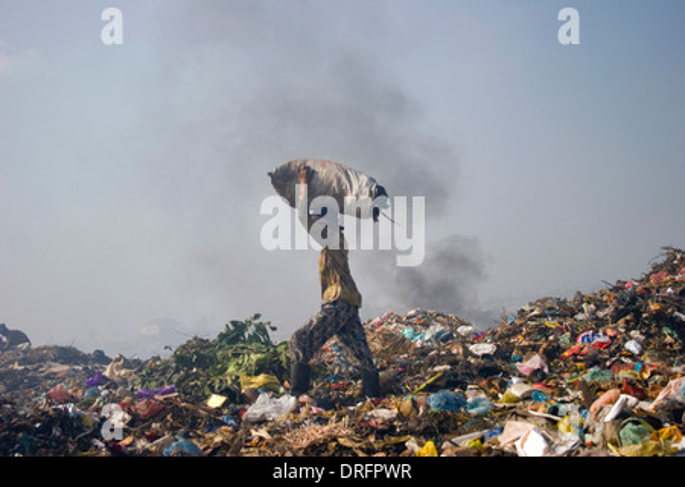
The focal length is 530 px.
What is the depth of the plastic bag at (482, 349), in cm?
702.0
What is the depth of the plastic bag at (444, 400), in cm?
467.8
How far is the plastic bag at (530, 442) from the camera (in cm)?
326.2
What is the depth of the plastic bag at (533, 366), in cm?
597.3
